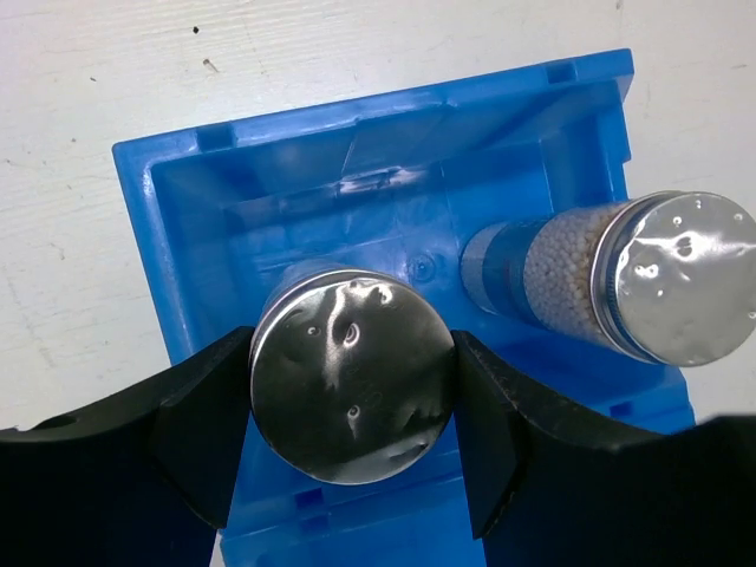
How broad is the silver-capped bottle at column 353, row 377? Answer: ~0.05 meters
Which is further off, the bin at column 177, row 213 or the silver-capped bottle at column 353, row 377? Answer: the bin
